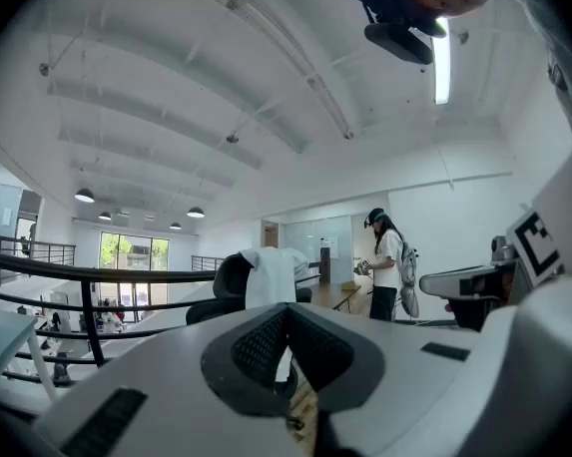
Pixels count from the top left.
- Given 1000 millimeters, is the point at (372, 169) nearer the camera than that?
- no
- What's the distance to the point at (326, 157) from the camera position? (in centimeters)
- 302.2 centimeters, roughly.
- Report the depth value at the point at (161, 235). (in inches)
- 221.6 inches from the camera.
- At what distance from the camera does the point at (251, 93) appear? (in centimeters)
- Estimated at 200.3 centimeters.
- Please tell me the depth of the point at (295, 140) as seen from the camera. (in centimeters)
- 319.7 centimeters, roughly.
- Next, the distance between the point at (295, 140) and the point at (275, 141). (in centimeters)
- Around 50.7 centimeters, point to point.
